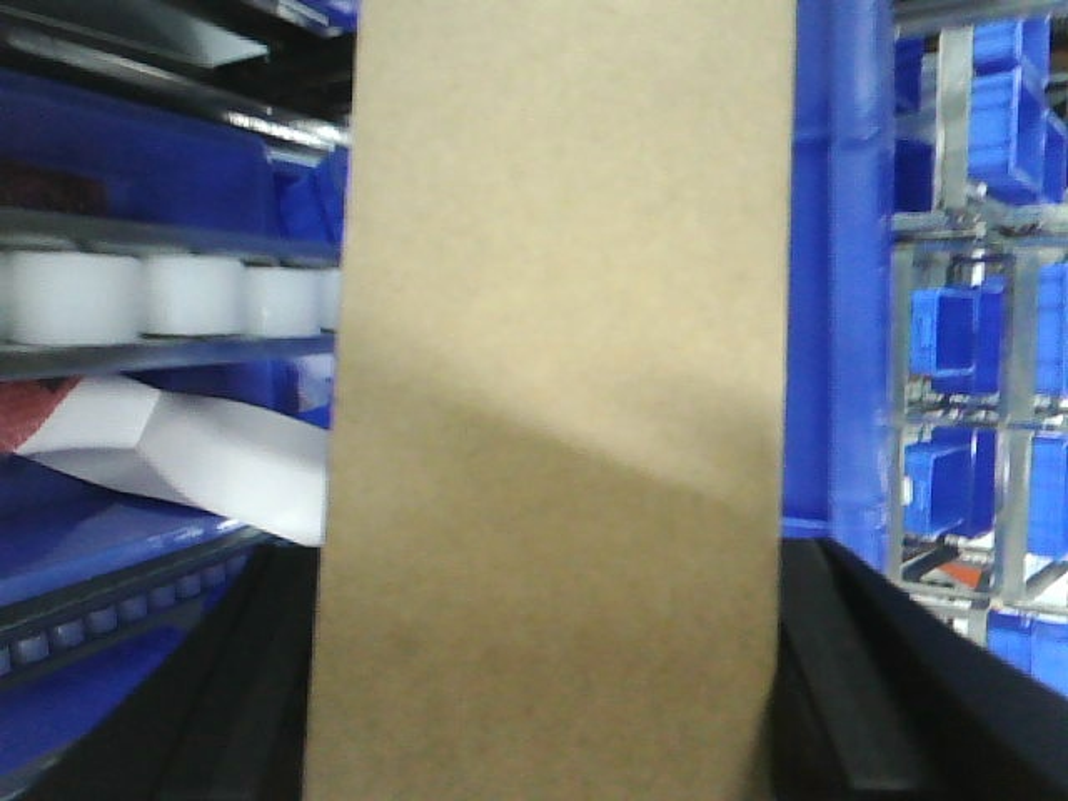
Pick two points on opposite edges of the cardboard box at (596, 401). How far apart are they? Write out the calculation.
Actual span ≈ 5.0 cm
Endpoints: (337, 392), (783, 409)
Span in the image = √((783 - 337)² + (409 - 392)²) = 446 px
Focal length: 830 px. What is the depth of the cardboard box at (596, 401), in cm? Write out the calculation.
Depth = focal length · actual span / span in the image = 830 · 5.0 / 446 = 9.3 cm
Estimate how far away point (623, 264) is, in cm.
9.3
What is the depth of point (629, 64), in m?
0.095
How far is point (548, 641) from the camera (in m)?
0.089
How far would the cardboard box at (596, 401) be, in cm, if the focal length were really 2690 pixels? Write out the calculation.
Depth = focal length · actual span / span in the image = 2690 · 5.0 / 446 = 30.2 cm
